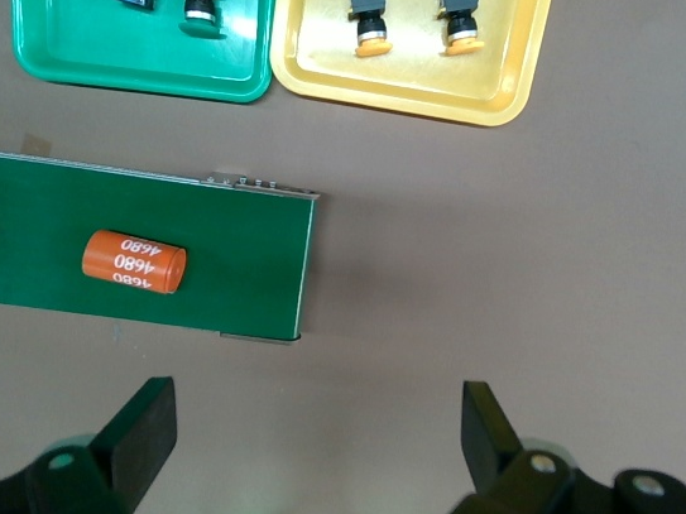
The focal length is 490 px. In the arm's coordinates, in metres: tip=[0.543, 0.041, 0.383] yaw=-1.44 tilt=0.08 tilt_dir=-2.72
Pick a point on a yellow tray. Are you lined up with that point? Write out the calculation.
Yellow tray: at (480, 87)
Where the gripper would land: (334, 202)
Offset right in the image ≈ 0.158 m
Offset up in the image ≈ 0.122 m
Image right, in the arm's axes = (cos(yaw), sin(yaw)) = (cos(-1.44), sin(-1.44)) = (0.130, -0.991)
Image up, in the arm's axes = (-sin(yaw), cos(yaw)) = (0.991, 0.130)
Move = offset right × image right + offset up × image up = 0.158 × (0.130, -0.991) + 0.122 × (0.991, 0.130) = (0.141, -0.141) m
Goal = tip + move = (0.543, 0.041) + (0.141, -0.141) = (0.684, -0.100) m
Length of the move = √(0.141² + (-0.141)²) = 0.199 m
Lined up (within 0.02 m)? 0.199 ≥ 0.02, so no
